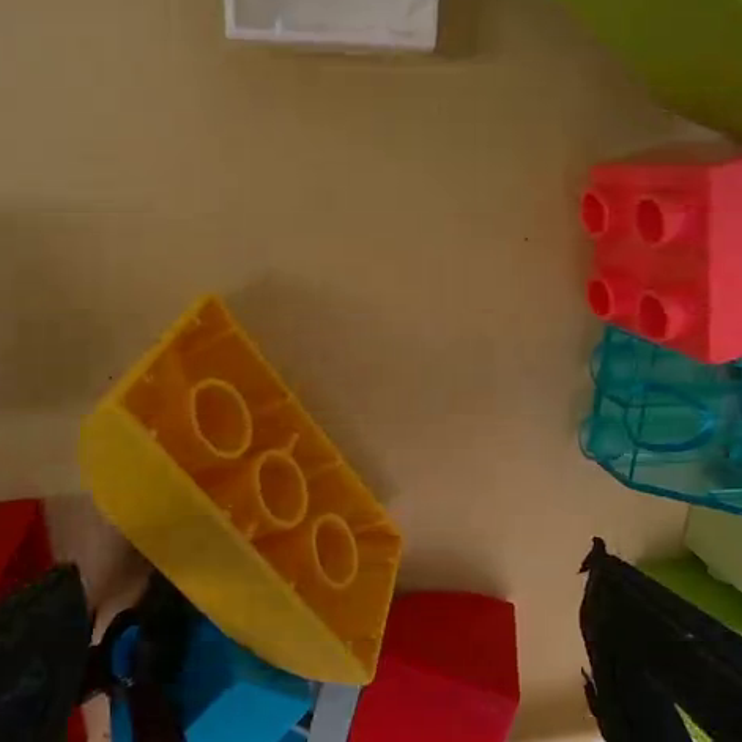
In the camera's picture, would you move the gripper up or down to point at the blue block at column 237, row 698?
down

Is the blue block at column 237, row 698 left or right of the gripper, and by how much (centimetres)?
1.6 cm left

From the hand camera, give the yellow block at column 205, row 462's vertical offset from the gripper centerline. Measure in centimetres.
1.8 cm up

